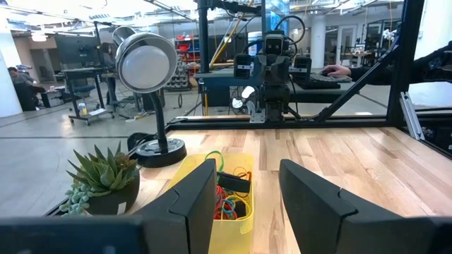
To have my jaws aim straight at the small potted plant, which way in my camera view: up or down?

down

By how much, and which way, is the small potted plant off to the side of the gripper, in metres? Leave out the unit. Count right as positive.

-0.197

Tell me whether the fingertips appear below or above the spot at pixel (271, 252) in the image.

above

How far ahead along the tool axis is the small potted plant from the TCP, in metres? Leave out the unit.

0.199

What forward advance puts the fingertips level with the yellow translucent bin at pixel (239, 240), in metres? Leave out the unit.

0.110

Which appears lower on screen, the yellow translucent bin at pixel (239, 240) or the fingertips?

the yellow translucent bin at pixel (239, 240)

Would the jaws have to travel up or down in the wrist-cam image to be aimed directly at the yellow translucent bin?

down

